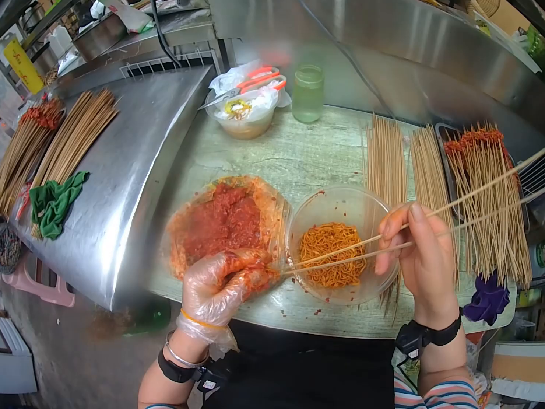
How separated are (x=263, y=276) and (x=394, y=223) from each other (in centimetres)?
15.0

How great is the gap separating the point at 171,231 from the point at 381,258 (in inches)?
13.18

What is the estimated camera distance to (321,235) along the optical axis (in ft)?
1.261

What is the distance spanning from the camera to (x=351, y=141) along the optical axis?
1.659ft

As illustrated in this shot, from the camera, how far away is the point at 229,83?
0.461 m

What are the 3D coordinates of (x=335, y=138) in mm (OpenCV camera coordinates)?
(151, -158, 510)

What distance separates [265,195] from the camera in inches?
15.03

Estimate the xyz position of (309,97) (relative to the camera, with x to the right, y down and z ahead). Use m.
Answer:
(0.083, -0.244, 0.469)

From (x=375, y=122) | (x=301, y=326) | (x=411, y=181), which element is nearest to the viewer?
(x=301, y=326)

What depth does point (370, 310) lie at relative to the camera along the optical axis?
36.0cm

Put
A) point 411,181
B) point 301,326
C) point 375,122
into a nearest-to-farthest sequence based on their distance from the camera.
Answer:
point 301,326
point 411,181
point 375,122

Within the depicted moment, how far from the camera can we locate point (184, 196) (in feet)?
1.556

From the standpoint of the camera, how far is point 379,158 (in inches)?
18.56

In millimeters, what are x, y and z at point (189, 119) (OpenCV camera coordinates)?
(-191, -195, 470)

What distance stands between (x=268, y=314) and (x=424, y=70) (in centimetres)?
69.3

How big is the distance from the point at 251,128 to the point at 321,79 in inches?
7.56

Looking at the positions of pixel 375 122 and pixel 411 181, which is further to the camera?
pixel 375 122

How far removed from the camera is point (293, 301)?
379 mm

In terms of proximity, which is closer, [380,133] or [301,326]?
[301,326]

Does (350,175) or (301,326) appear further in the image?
(350,175)

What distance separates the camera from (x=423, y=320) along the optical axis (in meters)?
0.211

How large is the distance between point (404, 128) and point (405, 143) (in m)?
0.065

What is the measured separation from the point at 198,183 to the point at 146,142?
0.151 metres
